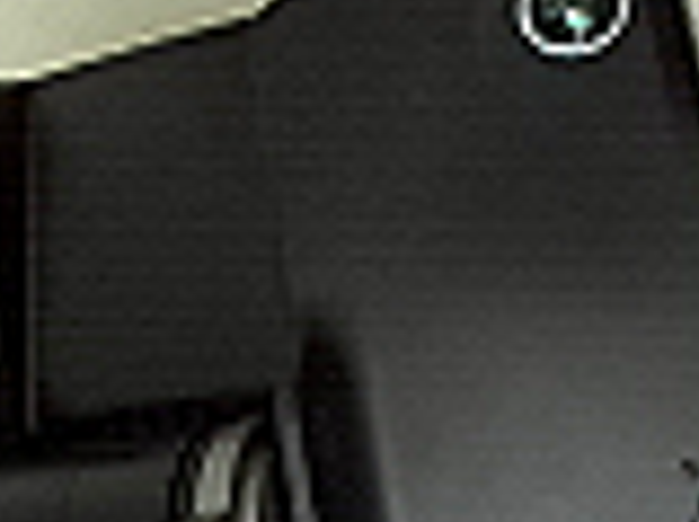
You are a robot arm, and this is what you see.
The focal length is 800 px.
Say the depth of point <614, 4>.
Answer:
Somewhere near 40.3 cm.
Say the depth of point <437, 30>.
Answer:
Somewhere near 42.6 cm.
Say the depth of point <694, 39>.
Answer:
Somewhere near 40.4 cm.
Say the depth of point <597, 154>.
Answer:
Somewhere near 40.4 cm.
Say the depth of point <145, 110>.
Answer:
Somewhere near 51.6 cm.
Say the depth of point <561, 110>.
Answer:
Somewhere near 40.9 cm.
